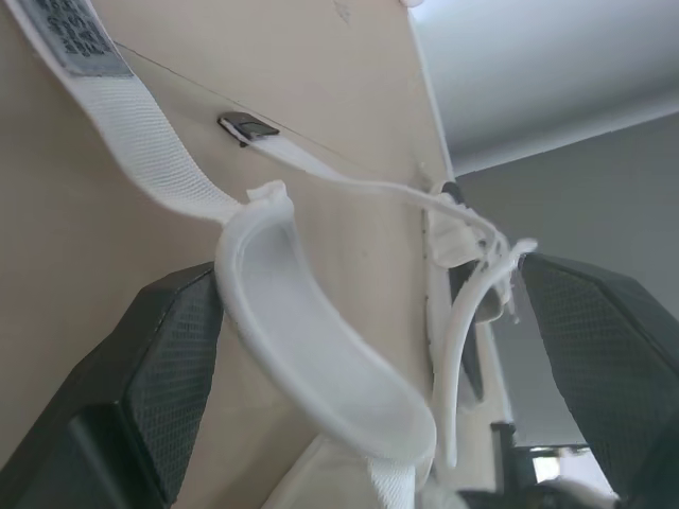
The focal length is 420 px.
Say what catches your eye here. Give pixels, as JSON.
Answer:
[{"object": "curved heel strap", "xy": [309, 361]}]

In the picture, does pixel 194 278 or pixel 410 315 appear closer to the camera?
pixel 194 278

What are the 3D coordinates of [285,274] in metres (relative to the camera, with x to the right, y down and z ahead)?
(-0.014, 0.006, 0.111)

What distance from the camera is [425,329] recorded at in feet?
1.257

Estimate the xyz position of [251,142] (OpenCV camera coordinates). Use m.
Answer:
(-0.039, -0.048, 0.183)

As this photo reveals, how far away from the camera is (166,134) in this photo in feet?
0.424

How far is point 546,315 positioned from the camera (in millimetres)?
90

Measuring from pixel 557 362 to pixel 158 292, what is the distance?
7.9 centimetres

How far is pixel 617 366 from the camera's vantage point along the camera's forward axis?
67mm

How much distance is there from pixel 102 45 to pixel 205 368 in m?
0.103

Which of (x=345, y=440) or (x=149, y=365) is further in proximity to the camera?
(x=345, y=440)

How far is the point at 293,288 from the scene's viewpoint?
113 mm

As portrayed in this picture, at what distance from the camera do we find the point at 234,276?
0.087 meters

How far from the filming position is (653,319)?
6.5cm

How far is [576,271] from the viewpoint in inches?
3.17

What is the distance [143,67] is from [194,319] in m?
0.108

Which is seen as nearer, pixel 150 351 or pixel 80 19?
pixel 150 351
